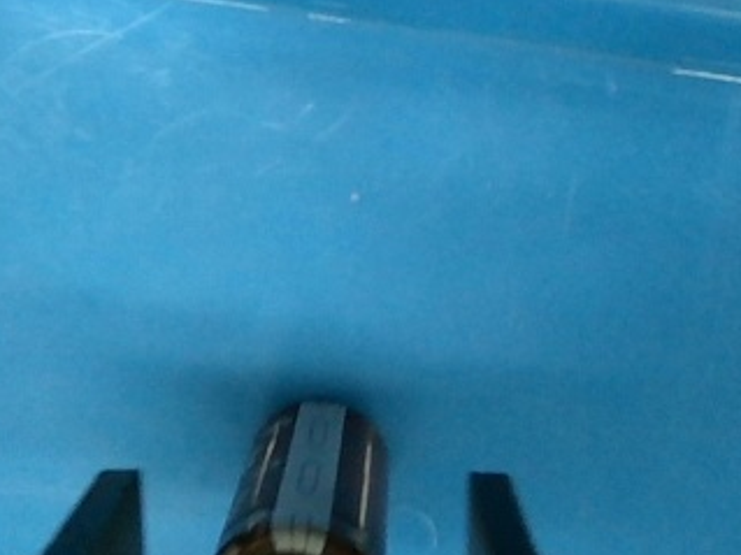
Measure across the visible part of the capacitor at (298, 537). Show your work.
True size ≈ 2.7 cm
Opposite edges: (222, 536), (385, 540)
Apparent size = sqrt((385 - 222)^2 + (540 - 536)^2) = 163 px
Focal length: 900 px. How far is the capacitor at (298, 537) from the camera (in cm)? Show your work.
Depth = focal length * true size / apparent size = 900 * 2.7 / 163 = 14.9 cm
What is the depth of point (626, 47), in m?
0.17
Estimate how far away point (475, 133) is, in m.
0.17
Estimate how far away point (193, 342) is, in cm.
18.7
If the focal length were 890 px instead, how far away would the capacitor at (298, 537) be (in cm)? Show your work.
Depth = focal length * true size / apparent size = 890 * 2.7 / 163 = 14.7 cm
